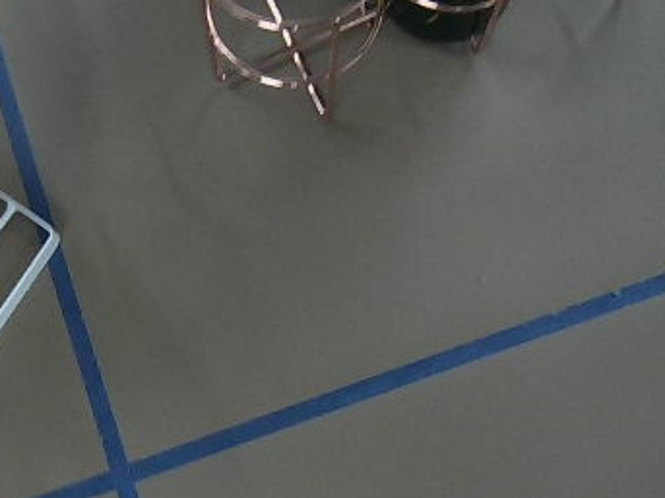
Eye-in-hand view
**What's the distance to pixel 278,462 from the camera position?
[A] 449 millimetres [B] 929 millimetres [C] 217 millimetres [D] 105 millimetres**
A

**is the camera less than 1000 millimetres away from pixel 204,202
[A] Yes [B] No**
A

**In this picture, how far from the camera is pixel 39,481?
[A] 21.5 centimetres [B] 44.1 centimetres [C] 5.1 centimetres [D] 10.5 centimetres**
B

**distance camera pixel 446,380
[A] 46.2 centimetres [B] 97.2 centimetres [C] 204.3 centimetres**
A

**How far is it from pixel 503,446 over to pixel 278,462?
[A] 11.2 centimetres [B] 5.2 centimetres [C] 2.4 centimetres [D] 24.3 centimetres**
A

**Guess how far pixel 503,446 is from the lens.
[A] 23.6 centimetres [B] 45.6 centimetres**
B

